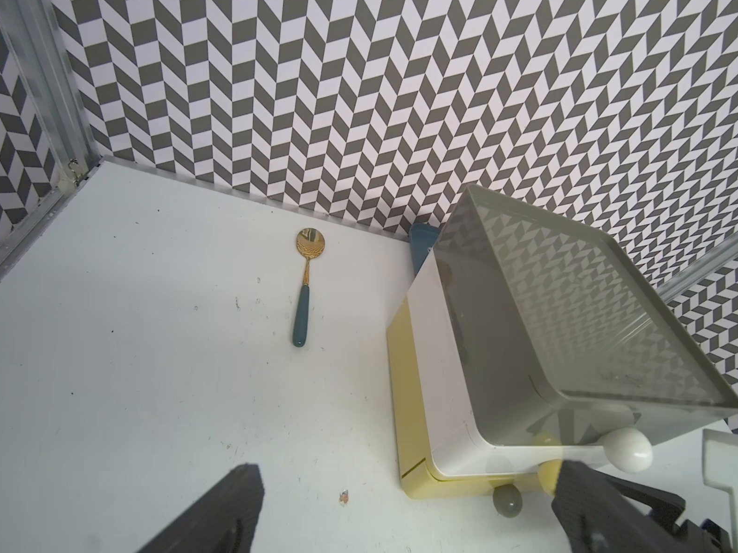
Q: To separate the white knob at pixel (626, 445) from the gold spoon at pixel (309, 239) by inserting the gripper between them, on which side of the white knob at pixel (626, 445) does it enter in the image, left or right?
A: left
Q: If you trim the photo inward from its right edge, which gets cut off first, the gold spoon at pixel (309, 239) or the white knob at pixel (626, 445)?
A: the white knob
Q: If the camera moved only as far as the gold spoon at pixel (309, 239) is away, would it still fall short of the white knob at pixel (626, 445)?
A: no
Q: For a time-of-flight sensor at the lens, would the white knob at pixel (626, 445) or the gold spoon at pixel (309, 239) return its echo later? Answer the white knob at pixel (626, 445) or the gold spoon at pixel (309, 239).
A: the gold spoon
